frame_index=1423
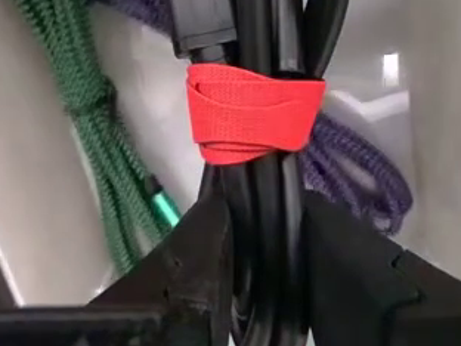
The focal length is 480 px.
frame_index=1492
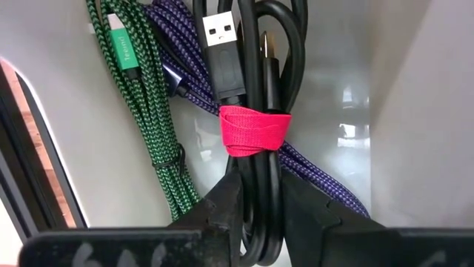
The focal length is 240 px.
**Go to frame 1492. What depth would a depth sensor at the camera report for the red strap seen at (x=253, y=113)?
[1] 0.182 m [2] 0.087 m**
[2] 0.087 m

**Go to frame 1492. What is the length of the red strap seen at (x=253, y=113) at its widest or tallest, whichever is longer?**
0.025 m

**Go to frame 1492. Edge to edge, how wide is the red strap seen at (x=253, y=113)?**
0.016 m

